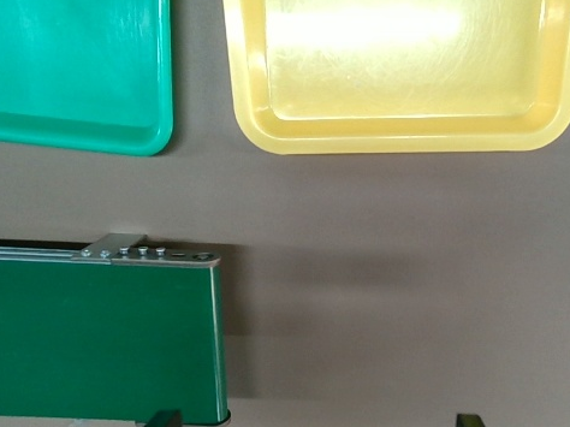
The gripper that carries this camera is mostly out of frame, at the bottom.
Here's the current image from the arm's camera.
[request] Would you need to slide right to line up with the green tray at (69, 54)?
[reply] No
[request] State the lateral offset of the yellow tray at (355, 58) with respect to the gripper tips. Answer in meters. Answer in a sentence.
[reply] To line the gripper up with the yellow tray at (355, 58), it needs to move 0.014 m right.
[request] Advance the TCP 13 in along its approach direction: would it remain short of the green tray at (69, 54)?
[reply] No
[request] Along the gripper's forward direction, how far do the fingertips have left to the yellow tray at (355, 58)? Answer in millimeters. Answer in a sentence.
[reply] The remaining forward travel before the fingers are even with the yellow tray at (355, 58) is 231 mm.
